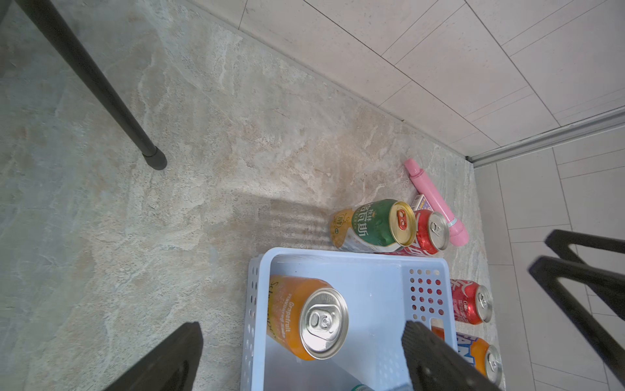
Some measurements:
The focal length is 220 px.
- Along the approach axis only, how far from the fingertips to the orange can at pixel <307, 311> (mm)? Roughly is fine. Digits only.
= 62
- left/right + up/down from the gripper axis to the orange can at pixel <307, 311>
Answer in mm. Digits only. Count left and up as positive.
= [-3, -67]
